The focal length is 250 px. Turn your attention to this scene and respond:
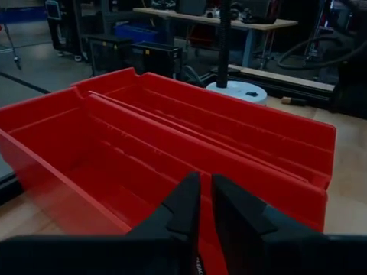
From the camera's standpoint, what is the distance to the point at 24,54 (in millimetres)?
3885

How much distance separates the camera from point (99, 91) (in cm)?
33.3

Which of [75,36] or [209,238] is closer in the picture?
[209,238]

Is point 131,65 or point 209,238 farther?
point 131,65

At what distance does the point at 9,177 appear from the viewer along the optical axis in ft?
0.906

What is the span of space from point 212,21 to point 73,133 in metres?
2.407

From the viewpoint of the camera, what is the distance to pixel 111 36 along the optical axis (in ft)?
8.924

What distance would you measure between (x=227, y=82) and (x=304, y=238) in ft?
1.648

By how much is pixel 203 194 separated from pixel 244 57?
258.7 cm

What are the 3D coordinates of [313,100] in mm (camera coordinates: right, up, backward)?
(275, 78, -524)

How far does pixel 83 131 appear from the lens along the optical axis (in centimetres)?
31.4

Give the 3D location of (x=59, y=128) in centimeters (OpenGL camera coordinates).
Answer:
(-14.6, 1.1, -29.0)

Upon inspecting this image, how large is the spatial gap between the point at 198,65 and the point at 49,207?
3350mm

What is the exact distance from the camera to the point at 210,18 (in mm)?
2502

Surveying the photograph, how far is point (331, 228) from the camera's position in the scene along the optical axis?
0.257m

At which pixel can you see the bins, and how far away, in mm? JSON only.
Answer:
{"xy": [164, 145], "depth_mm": 217}

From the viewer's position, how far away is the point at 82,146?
12.58 inches

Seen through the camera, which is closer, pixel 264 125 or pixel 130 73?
pixel 264 125
